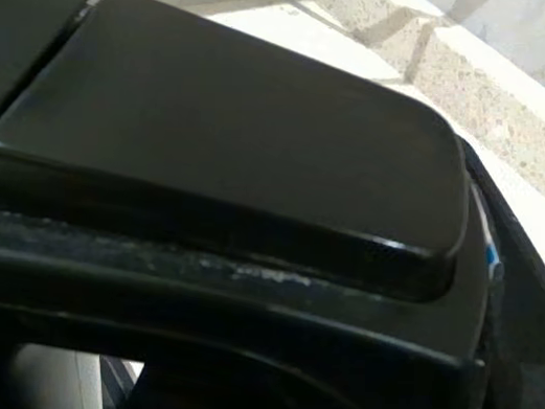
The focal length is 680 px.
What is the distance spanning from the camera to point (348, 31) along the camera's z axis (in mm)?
459

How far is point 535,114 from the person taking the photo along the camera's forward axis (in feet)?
1.182

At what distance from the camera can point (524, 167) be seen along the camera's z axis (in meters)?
0.371

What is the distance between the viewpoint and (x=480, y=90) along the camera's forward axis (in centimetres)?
38.4
